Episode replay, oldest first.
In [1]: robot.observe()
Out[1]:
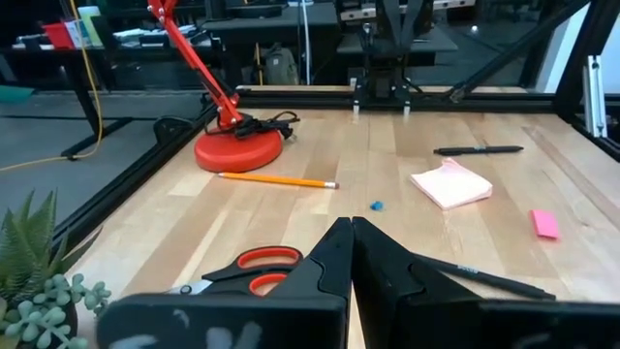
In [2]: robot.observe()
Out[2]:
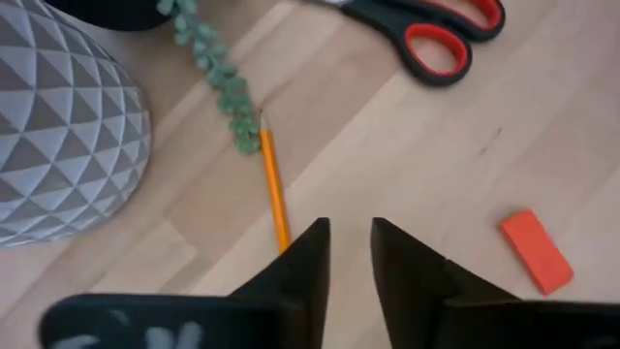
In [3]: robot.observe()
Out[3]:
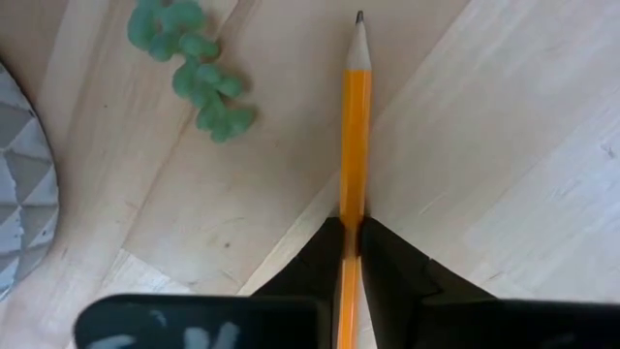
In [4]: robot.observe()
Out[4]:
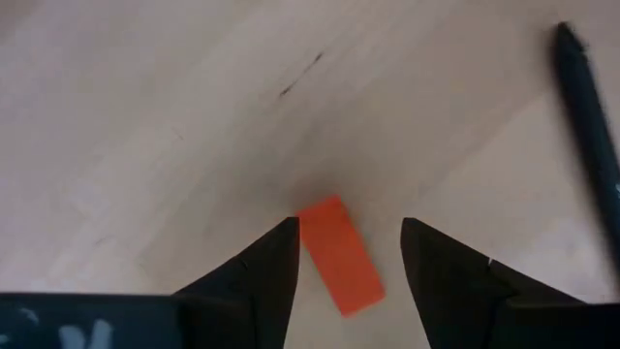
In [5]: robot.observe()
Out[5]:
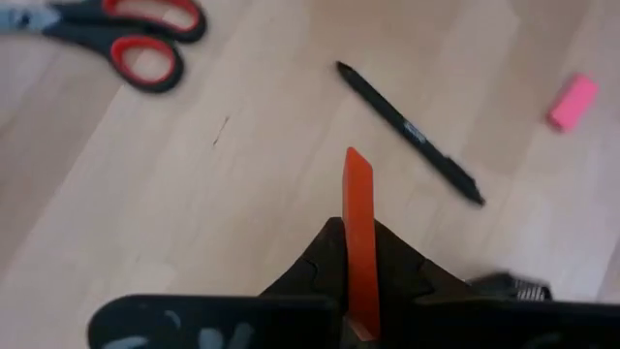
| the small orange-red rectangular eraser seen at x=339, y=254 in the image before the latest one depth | 11.8cm. |
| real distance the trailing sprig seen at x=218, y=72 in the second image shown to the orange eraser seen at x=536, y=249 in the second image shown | 22.2cm. |
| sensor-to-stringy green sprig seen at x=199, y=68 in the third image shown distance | 7.9cm. |
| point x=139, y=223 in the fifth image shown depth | 20.5cm. |
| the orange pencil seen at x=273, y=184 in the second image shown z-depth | 19.5cm. |
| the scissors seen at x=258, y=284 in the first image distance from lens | 30.4cm. |
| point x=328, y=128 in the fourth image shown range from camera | 11.6cm. |
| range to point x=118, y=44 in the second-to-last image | 10.5cm. |
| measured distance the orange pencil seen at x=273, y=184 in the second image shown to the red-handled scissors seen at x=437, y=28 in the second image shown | 14.4cm. |
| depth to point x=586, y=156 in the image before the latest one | 12.4cm. |
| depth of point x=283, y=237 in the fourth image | 8.6cm. |
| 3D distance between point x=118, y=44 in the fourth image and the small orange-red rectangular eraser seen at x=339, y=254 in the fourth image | 10.7cm. |
